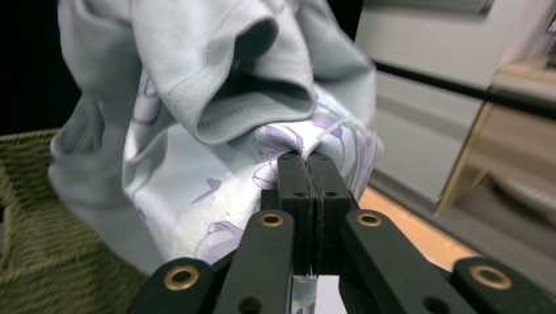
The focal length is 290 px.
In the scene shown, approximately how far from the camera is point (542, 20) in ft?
3.709

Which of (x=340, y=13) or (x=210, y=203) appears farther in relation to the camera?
(x=340, y=13)

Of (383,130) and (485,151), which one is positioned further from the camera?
(383,130)

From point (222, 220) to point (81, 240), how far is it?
1.177 feet

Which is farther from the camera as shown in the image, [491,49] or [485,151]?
[485,151]

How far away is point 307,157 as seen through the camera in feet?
0.387

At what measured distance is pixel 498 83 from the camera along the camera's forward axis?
1099 mm

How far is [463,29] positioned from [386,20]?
1.090ft

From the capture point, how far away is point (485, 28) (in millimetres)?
1087

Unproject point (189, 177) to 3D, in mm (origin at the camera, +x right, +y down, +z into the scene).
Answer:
(-39, 9, 127)

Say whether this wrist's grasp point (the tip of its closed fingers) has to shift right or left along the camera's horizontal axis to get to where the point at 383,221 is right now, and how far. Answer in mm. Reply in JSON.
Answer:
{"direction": "right", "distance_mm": 17}

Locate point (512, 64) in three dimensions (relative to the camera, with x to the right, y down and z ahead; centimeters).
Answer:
(95.0, -37.4, 114.5)

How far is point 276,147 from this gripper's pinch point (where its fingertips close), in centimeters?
2.0

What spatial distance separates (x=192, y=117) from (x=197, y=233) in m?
0.042

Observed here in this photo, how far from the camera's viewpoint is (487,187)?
170.7 cm

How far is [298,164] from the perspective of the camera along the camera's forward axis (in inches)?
4.07

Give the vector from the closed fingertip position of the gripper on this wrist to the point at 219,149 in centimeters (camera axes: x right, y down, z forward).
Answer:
(-3.6, -1.0, 2.3)

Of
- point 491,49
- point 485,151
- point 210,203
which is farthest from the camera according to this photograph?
point 485,151

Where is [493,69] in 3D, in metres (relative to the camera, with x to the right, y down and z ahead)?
(0.850, -0.342, 1.111)

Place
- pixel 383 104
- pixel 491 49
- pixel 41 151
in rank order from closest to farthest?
pixel 41 151
pixel 491 49
pixel 383 104

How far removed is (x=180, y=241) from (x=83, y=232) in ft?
1.177

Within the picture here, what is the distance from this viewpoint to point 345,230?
0.232 ft

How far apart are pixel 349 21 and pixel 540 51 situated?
0.873m

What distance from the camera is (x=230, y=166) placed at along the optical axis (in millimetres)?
126

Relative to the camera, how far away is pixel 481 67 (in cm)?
113.3

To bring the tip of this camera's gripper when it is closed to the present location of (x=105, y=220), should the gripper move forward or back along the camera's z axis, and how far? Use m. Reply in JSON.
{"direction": "forward", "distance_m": 0.095}

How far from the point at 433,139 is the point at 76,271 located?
57.05 inches
